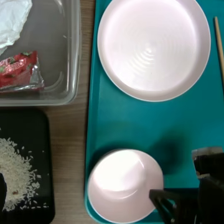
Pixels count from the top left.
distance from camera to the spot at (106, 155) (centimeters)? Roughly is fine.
32 cm

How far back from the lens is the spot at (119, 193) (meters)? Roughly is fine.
0.35 m

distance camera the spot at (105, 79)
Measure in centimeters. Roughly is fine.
34 cm

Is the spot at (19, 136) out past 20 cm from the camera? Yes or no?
Yes

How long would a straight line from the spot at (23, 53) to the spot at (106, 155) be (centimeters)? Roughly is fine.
20 cm

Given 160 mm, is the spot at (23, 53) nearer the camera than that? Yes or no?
No

